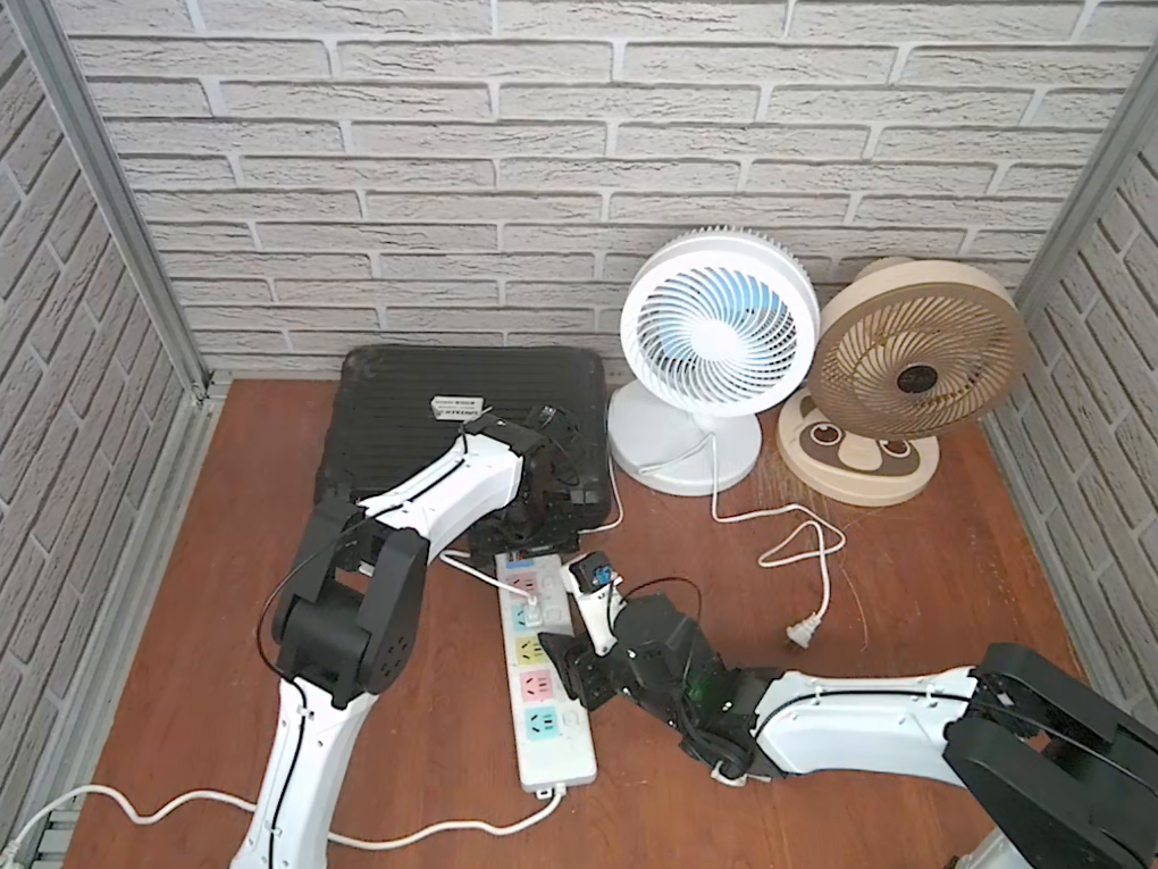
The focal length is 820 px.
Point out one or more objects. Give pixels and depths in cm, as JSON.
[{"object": "white desk fan", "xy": [715, 343], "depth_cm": 93.7}, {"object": "beige bear desk fan", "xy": [911, 354], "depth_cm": 92.0}, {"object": "black plastic tool case", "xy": [393, 406], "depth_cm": 108.8}]
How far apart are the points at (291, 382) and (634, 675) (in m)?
0.766
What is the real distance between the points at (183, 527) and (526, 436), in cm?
55.1
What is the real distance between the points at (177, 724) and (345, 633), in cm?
43.7
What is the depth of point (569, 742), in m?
0.859
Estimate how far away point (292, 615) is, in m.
0.608
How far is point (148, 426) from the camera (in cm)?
114.1
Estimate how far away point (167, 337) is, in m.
1.166
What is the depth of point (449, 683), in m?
0.936
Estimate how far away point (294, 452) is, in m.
1.143
